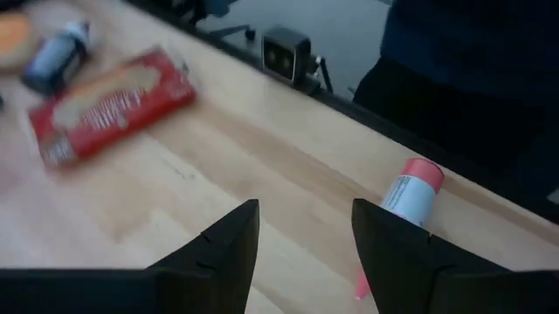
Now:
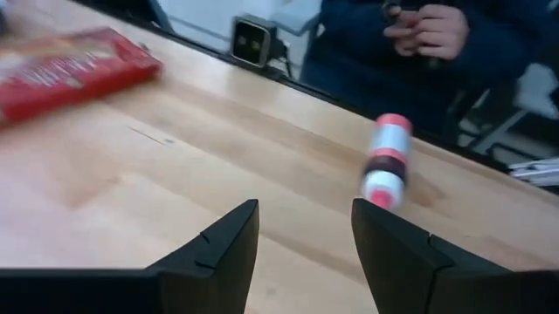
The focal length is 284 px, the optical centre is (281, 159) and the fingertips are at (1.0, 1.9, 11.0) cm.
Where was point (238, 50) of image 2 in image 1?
[270, 65]
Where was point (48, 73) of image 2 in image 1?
[106, 113]
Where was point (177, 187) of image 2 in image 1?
[192, 226]
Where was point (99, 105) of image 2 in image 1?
[143, 136]
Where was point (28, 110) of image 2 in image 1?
[92, 150]
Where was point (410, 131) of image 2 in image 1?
[436, 185]
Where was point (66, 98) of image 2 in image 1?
[119, 134]
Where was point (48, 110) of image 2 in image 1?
[106, 147]
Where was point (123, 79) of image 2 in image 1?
[161, 111]
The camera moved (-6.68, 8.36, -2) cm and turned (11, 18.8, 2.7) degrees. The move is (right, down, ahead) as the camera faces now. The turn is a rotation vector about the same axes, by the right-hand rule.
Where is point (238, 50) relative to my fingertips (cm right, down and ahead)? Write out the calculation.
Same point in image 1: (270, 65)
Lens distortion: small
With the camera's turn undone = (270, 65) rotated by (-11, -18.8, -2.7) degrees = (171, 121)
Disparity in y = 121 - 50 = 71 px
Pixels from centre = 121 - 159 = -38 px
Depth = (focal length × move down - pixels from centre × move ahead) / disparity = (284 × 8.36 - (-38) × (-2)) / 71 = (2374.24 - 76) / 71 = 2298.24 / 71 = 32.4 cm
Right of the camera ≈ -4.9 cm
Down from the camera ≈ -12.6 cm
Offset = (right, down, depth) - fingertips = (-4.9, -12.6, 32.4) - (1.0, 1.9, 11.0) = (-5.9, -14.5, 21.4) cm
Between the fingers? no
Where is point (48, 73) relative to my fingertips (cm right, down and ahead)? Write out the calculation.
Same point in image 1: (106, 113)
Lens distortion: small
With the camera's turn undone = (106, 113) rotated by (-11, -18.8, -2.7) degrees = (-60, 176)
Disparity in x = -60 - 48 = -108 px
Pixels from centre = -60 - 281 = -341 px
Depth = (focal length × move right - pixels from centre × move ahead) / disparity = (284 × (-6.68) - (-341) × (-2)) / (-108) = (-1897.12 - 682) / (-108) = -2579.12 / (-108) = 23.9 cm
Right of the camera ≈ -20.0 cm
Down from the camera ≈ -7.4 cm
Offset = (right, down, depth) - fingertips = (-20.0, -7.4, 23.9) - (1.0, 1.9, 11.0) = (-21.0, -9.3, 12.9) cm
Between the fingers? no
